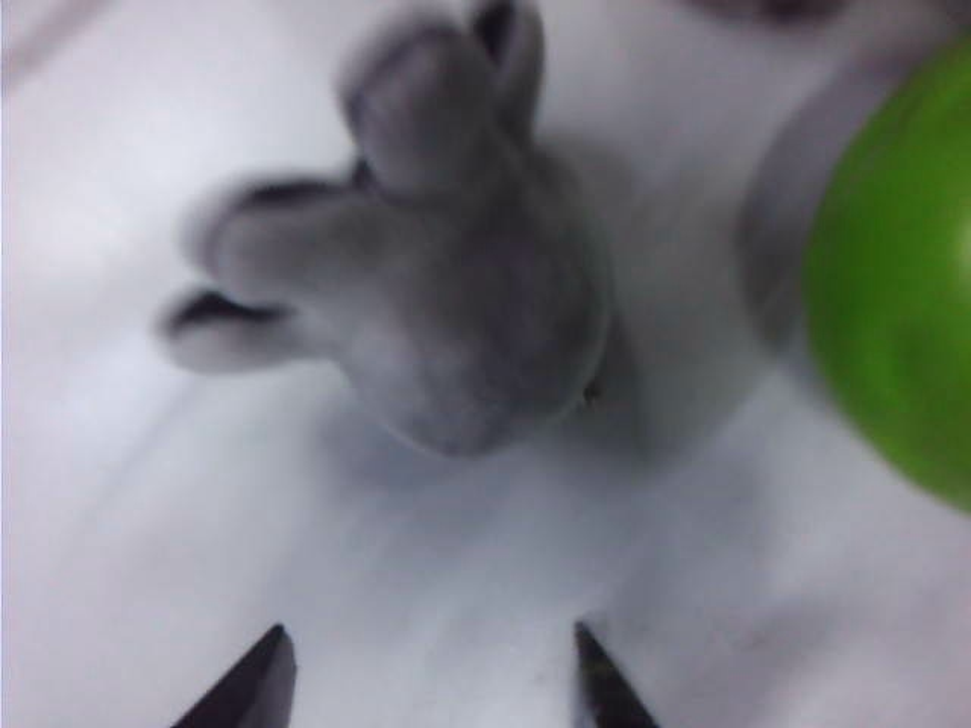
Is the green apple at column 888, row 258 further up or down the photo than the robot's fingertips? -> In the photo, the green apple at column 888, row 258 appears further up.
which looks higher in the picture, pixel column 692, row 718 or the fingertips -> In the picture, the fingertips appear higher than pixel column 692, row 718.
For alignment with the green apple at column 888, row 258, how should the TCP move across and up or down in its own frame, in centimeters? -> The in-plane displacement from the gripper axis to the green apple at column 888, row 258 amounts to 5.9 cm right and 4.7 cm up.
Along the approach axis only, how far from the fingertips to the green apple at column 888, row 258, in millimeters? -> The gripper's remaining advance to be level with the green apple at column 888, row 258 is 22 mm.
